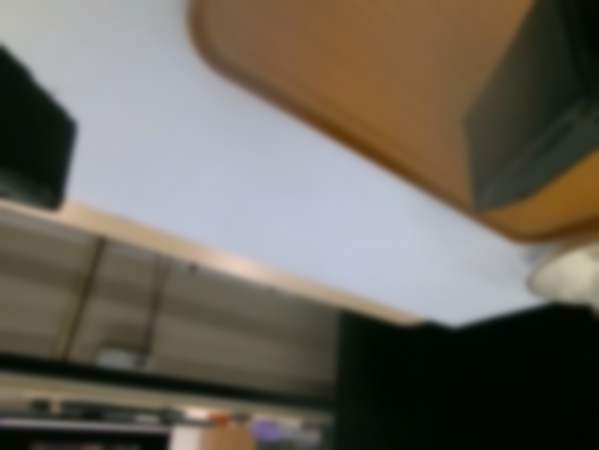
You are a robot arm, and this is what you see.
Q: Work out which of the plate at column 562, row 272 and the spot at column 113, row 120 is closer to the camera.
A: the spot at column 113, row 120
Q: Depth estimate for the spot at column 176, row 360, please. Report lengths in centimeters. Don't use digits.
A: one hundred forty centimetres
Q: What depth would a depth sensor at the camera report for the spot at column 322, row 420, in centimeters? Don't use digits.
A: one hundred forty-eight centimetres
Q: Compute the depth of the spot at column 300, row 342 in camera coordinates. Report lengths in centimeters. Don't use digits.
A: one hundred sixty-eight centimetres
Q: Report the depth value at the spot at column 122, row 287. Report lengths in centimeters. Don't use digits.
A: one hundred forty-two centimetres
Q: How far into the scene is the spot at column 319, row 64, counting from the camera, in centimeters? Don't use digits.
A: twenty-four centimetres
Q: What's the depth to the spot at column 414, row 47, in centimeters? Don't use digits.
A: twenty-three centimetres
